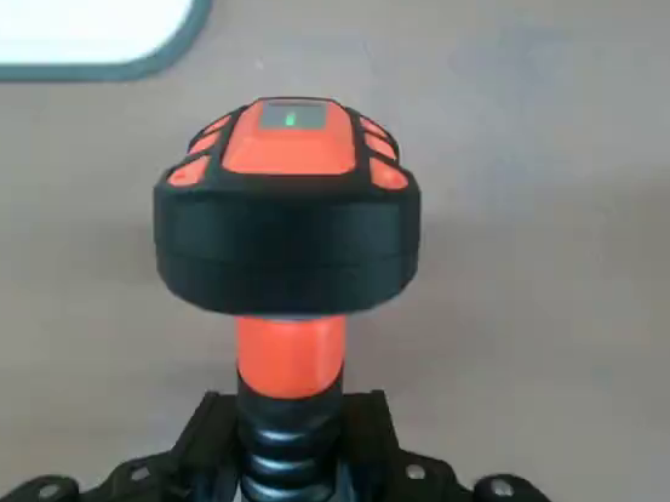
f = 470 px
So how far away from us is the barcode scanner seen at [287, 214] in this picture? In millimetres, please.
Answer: 77 mm.
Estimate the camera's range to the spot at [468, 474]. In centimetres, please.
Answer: 24.5 cm.
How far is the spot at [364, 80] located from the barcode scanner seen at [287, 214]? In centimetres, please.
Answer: 15.5 cm.
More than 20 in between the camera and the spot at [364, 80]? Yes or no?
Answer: No.
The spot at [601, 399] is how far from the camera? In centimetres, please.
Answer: 24.2 cm.
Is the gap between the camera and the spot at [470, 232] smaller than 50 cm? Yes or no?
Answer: Yes.
